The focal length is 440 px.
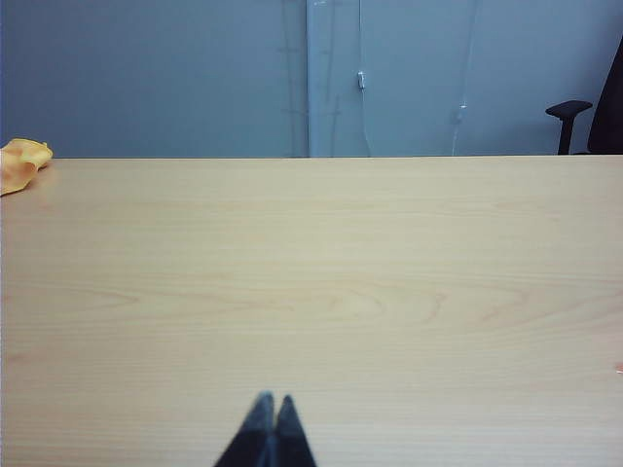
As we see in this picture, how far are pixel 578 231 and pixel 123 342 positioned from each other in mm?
461

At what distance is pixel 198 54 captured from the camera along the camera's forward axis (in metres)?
1.63

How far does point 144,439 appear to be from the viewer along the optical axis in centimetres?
26.3

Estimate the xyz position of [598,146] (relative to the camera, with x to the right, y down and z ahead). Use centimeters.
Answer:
(101.8, -32.3, 162.4)

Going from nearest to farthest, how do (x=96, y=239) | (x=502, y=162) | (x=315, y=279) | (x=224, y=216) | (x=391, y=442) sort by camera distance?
(x=391, y=442) → (x=315, y=279) → (x=96, y=239) → (x=224, y=216) → (x=502, y=162)

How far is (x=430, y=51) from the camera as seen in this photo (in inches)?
64.20

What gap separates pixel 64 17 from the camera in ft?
5.10

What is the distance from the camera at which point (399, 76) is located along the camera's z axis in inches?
65.81

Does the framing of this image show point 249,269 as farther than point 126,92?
No

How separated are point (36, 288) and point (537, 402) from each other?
16.20 inches

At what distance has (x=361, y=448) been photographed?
0.26 metres

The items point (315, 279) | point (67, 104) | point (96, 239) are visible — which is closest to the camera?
point (315, 279)

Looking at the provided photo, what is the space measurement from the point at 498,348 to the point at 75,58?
5.915 ft

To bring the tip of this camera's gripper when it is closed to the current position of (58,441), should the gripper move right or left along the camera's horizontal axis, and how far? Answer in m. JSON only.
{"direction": "left", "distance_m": 0.145}

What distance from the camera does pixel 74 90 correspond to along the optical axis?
167.6 centimetres

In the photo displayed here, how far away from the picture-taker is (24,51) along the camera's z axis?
1.61 metres

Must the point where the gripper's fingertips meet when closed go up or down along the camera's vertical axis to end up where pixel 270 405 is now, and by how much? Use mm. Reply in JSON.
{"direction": "down", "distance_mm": 71}

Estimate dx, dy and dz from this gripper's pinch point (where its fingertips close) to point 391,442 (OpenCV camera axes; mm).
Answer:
(51, 84, 166)

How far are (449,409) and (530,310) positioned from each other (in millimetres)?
132

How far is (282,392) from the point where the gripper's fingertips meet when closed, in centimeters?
20.9

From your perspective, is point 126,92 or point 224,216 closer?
point 224,216

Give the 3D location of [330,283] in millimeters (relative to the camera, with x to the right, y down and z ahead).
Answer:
(10, 44, 399)

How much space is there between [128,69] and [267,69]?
51.3cm

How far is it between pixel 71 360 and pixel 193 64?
5.040 feet

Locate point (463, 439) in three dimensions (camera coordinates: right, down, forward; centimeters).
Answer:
(8.5, 12.0, 26.1)

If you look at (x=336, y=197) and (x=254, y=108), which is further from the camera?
(x=254, y=108)

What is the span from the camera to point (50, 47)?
160.1cm
